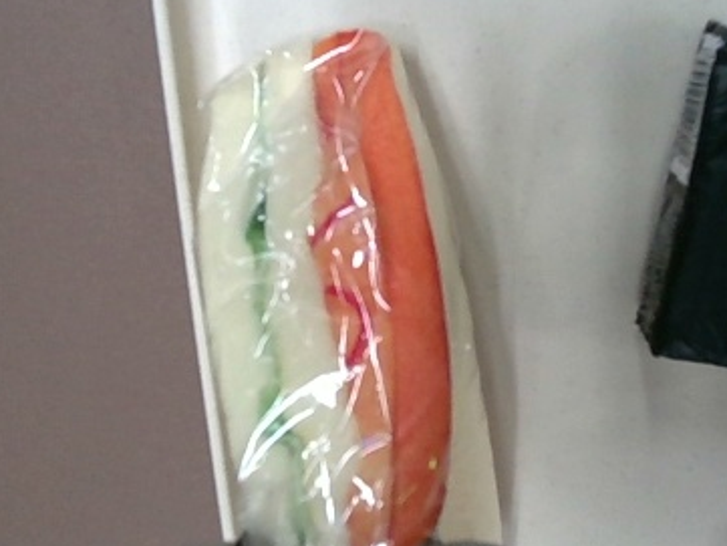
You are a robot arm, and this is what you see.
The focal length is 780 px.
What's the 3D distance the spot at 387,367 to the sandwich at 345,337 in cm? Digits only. 1.0
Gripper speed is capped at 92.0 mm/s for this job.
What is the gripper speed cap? 92.0 mm/s
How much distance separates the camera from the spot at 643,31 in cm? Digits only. 17.3
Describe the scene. A long item that looks like a sandwich, with pale, green and orange-red layers, lies in clear plastic on a white tray-like surface. A black package with a barcode-like strip is partly visible at the right. A plain brownish-grey surface is on the left.
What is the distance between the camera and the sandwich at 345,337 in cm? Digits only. 14.7
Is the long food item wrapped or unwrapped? Wrapped
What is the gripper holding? No clear grip is visible, only small dark tips at the bottom edge near the plastic-covered item.
